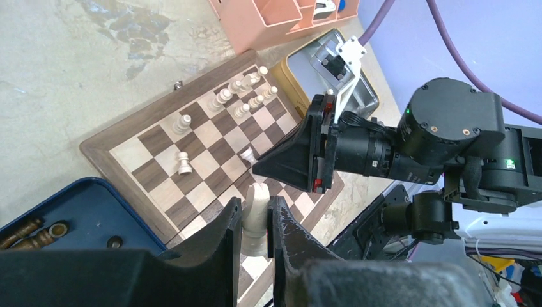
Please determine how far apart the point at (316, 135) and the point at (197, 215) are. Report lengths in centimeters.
17.9 centimetres.

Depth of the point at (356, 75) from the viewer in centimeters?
25.2 centimetres.

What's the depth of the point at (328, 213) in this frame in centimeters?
50.0 centimetres.

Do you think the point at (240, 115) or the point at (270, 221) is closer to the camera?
The point at (270, 221).

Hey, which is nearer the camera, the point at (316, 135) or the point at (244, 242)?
The point at (244, 242).

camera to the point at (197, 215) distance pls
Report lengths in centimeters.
34.2 centimetres.

